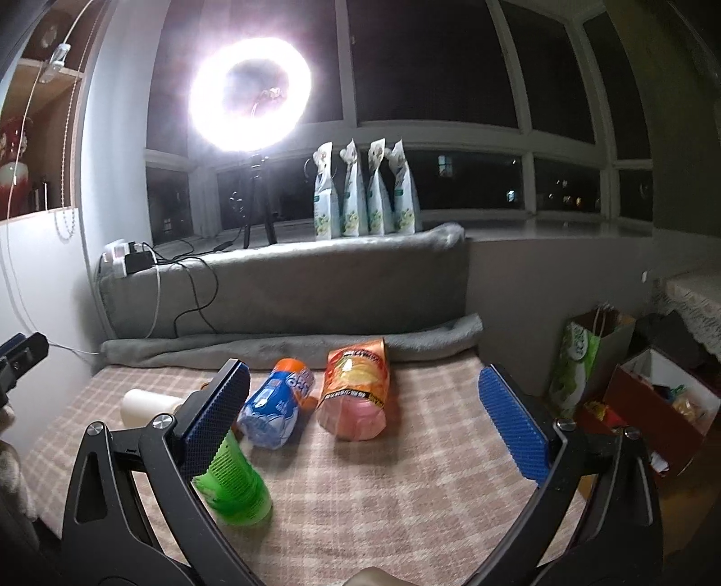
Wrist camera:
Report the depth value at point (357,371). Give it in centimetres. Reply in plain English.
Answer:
It's 31.1 centimetres away.
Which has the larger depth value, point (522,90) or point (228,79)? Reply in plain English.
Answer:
Point (522,90) is farther.
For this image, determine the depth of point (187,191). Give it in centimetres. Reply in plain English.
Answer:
The depth is 104.2 centimetres.
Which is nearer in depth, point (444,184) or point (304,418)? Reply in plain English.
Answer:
point (304,418)
